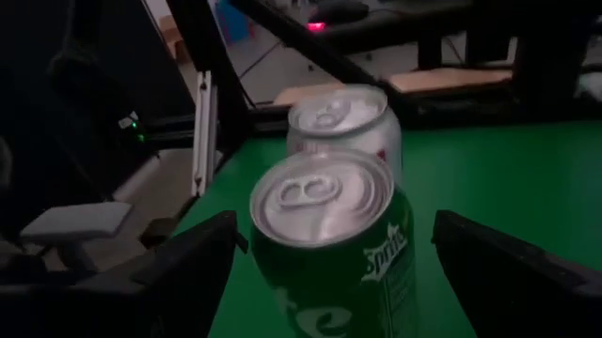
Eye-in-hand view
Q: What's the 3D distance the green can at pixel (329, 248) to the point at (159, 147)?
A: 470 millimeters
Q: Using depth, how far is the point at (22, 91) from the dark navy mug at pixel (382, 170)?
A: dark navy mug not found
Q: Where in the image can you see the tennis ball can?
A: no tennis ball can in this image
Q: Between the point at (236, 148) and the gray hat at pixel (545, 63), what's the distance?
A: gray hat not visible
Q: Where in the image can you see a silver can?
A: (345, 116)
